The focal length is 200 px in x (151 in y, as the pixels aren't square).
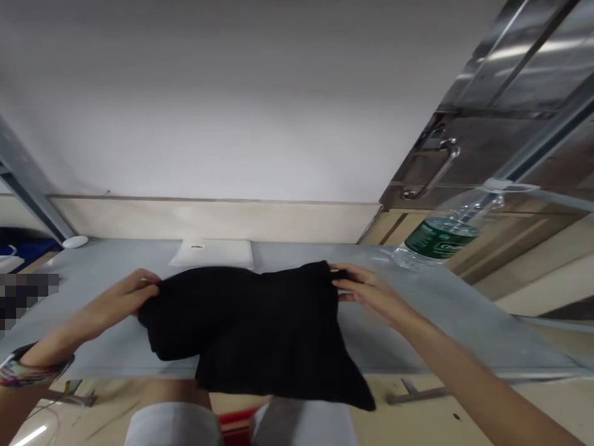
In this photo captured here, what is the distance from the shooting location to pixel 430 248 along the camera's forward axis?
58.4 cm

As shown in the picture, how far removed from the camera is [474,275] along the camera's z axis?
4.282ft

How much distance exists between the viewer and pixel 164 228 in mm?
507

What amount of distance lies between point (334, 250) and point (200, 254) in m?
0.41

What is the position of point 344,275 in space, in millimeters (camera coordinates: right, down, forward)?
(85, 135, 416)

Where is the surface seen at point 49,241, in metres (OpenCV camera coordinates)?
(-0.734, 0.074, 0.412)

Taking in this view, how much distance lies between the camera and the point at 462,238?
0.57m

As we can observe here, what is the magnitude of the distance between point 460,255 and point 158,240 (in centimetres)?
134.2

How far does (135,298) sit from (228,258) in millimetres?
278

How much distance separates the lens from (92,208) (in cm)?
41.3

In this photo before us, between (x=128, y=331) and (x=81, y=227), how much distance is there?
0.45 meters

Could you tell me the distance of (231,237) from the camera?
58.8 cm

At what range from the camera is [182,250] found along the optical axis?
1.600 ft

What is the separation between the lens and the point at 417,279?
2.207 ft

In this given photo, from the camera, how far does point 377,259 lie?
0.67m

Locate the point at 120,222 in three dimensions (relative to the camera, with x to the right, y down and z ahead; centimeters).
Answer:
(-50.7, -0.3, 45.7)

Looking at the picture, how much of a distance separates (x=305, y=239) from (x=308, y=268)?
262mm
